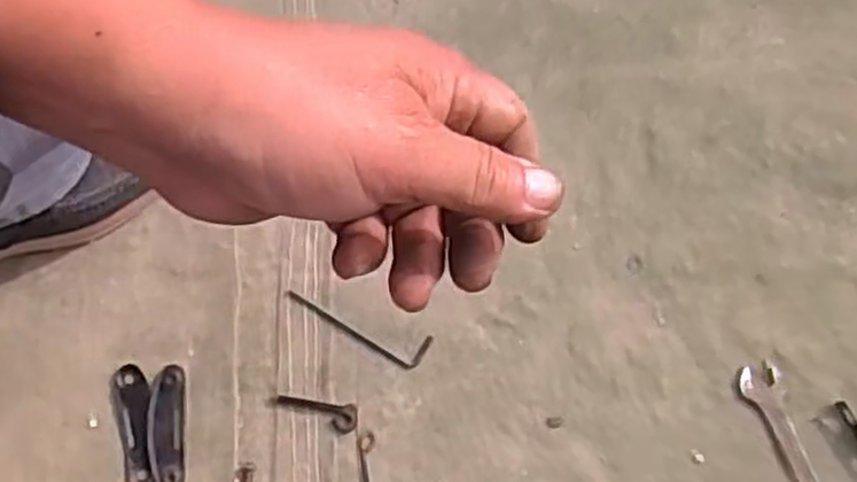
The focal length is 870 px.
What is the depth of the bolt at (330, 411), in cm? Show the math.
Edge pixels: (272, 405), (358, 417)
Real size ~ 6.3 cm
Size in the image = sqrt((358 - 272)**2 + (417 - 405)**2) = 87 px
Distance from the camera = focal length * real size / size in the image = 870 * 6.3 / 87 = 63.0 cm
